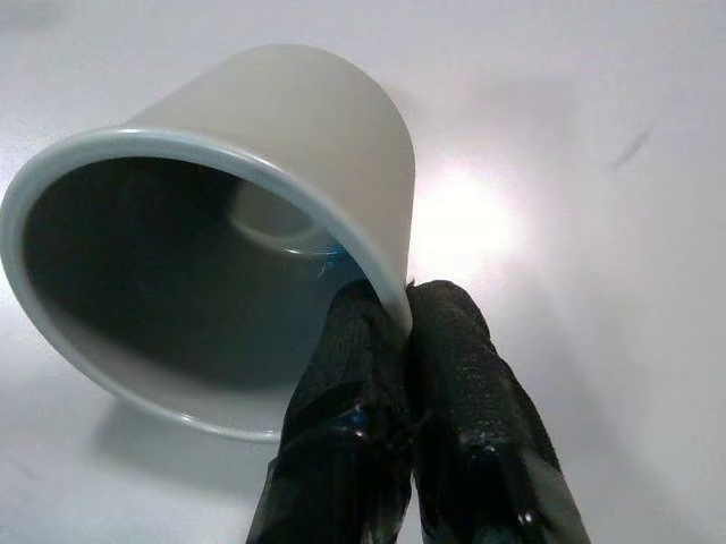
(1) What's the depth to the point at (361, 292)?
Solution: 0.079m
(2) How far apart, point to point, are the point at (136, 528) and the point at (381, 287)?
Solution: 0.125m
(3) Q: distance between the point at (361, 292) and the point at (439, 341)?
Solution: 0.016m
